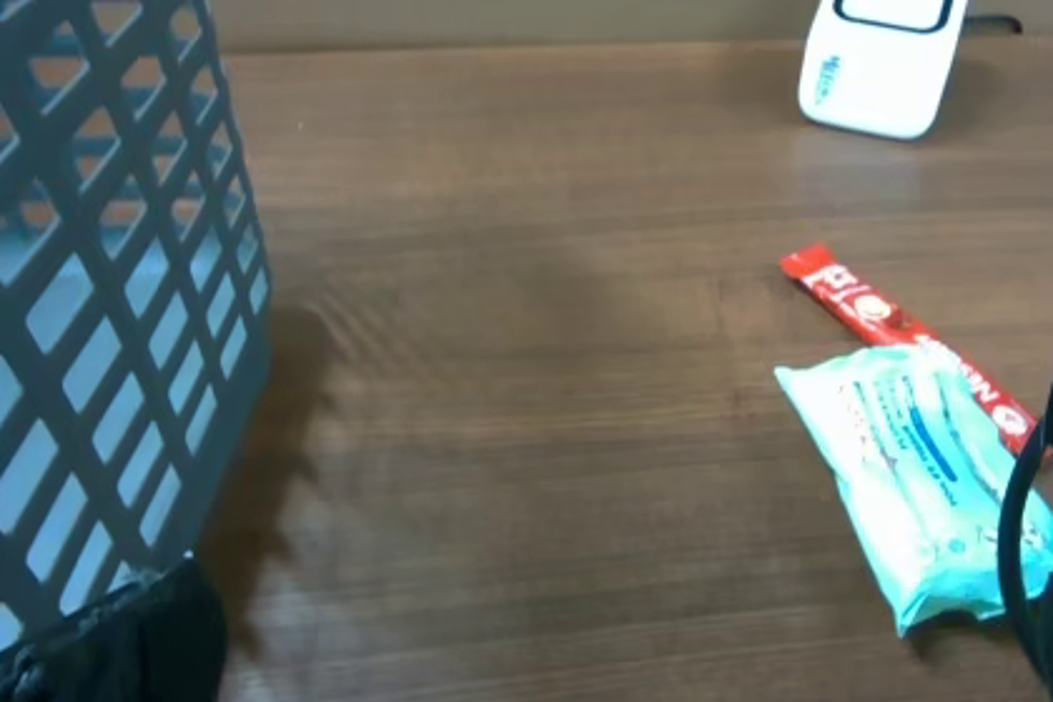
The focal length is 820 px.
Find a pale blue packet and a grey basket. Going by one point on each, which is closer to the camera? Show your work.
Pale blue packet: at (898, 424), depth ≈ 33.1 cm
Grey basket: at (51, 259), depth ≈ 19.9 cm
Comparison: 19.9 < 33.1
Closer to the camera: grey basket
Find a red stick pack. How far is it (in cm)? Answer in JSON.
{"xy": [876, 319], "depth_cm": 39.4}
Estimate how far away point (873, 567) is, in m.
0.292
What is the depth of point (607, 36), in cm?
63.5
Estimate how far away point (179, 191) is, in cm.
26.5
